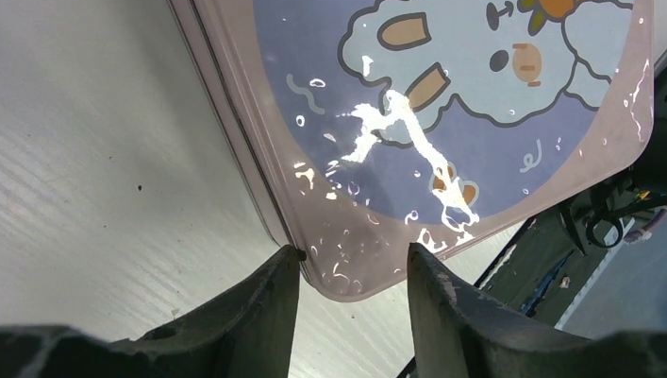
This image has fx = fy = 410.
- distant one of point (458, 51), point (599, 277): point (599, 277)
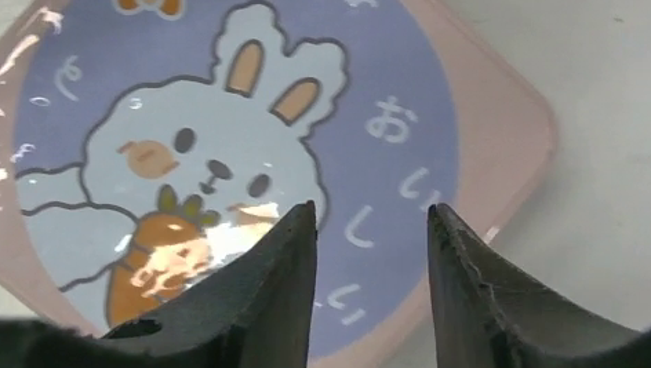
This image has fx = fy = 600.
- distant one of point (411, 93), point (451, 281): point (411, 93)
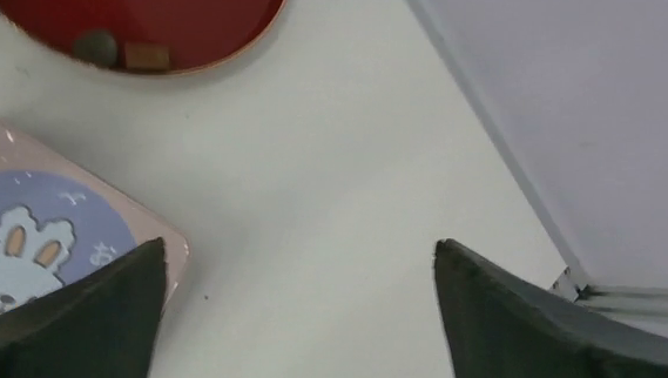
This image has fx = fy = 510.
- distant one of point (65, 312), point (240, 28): point (240, 28)
